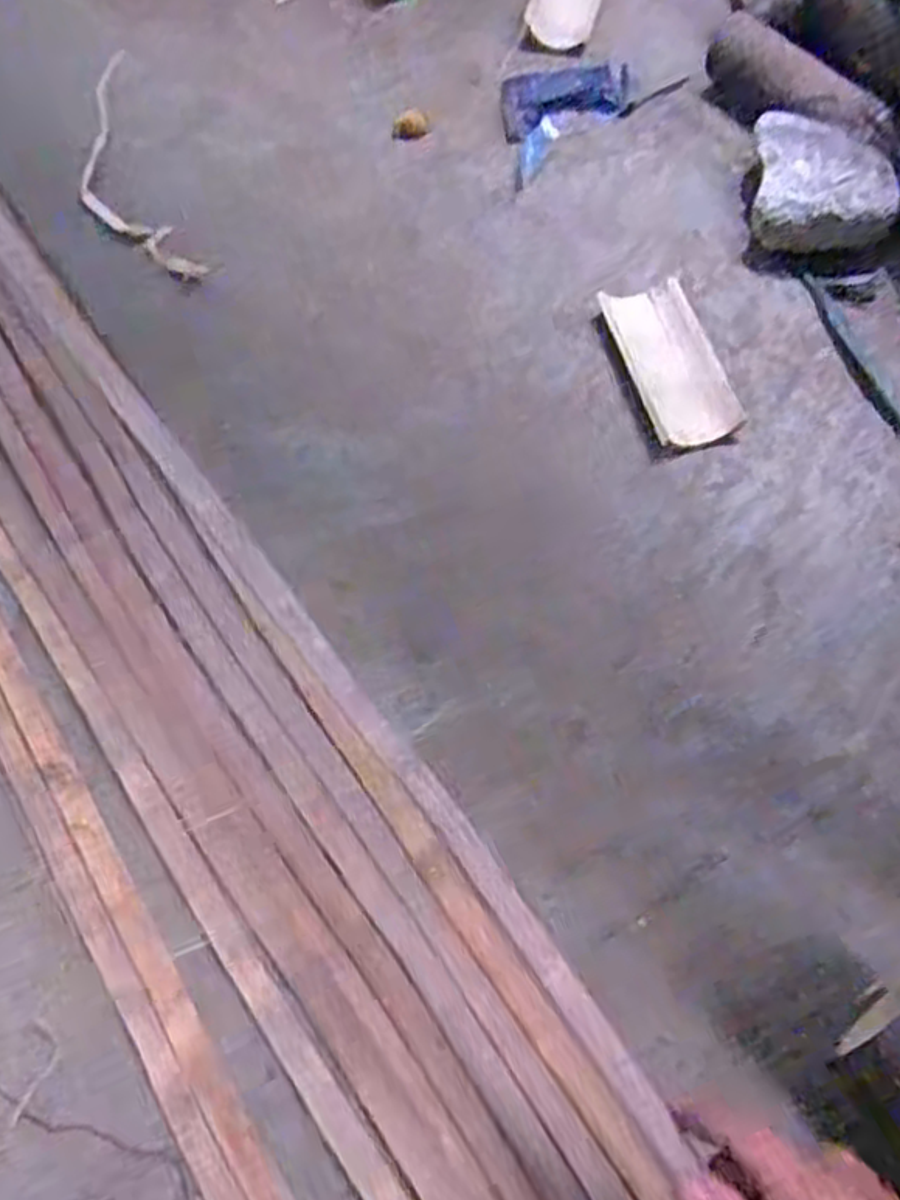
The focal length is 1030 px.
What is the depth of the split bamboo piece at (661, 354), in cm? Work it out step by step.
Edge pixels: (639, 292), (710, 446)
Real size ≈ 13.3 cm
Size in pixels = √((710 − 639)² + (446 − 292)²) = 170 px
Depth = focal length × real size / size in pixels = 1030 × 13.3 / 170 = 80.6 cm
